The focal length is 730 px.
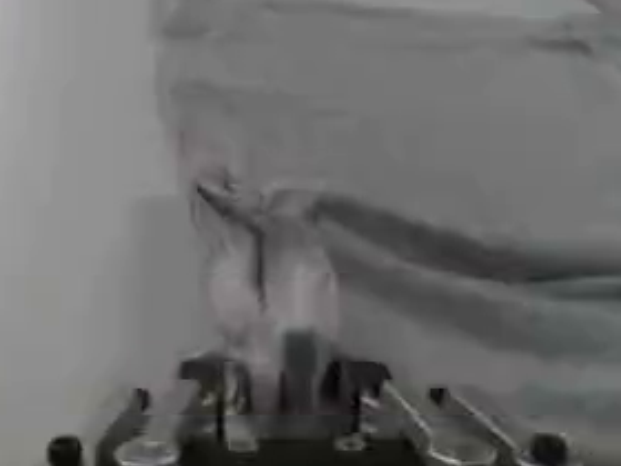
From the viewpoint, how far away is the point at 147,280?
29.7 centimetres

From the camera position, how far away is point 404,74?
45.5 cm

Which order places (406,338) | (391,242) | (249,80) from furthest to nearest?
1. (249,80)
2. (391,242)
3. (406,338)

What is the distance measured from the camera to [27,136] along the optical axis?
0.348 meters

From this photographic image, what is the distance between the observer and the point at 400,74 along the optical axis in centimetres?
45.4

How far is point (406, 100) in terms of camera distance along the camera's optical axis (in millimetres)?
433

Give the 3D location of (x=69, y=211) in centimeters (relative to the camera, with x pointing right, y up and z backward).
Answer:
(-10.7, 0.9, -31.5)

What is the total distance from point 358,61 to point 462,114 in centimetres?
7.3

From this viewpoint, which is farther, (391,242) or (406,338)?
(391,242)

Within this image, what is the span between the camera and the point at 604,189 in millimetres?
402

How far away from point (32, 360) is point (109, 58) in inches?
8.35

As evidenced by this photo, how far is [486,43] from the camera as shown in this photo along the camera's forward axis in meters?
0.506

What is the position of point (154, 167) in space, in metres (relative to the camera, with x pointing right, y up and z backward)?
(-0.076, 0.032, -0.349)

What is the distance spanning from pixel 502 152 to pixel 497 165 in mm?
14

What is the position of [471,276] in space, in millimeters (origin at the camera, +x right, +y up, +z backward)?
(68, -18, -324)

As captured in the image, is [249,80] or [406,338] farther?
[249,80]

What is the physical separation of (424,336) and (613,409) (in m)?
0.073

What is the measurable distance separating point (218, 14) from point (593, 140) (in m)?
0.243

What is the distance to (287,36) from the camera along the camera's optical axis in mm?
464

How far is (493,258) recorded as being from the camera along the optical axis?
332 mm

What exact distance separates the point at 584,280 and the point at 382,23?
0.240 metres

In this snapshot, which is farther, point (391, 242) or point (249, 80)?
point (249, 80)

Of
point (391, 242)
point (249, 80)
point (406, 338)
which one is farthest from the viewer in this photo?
point (249, 80)
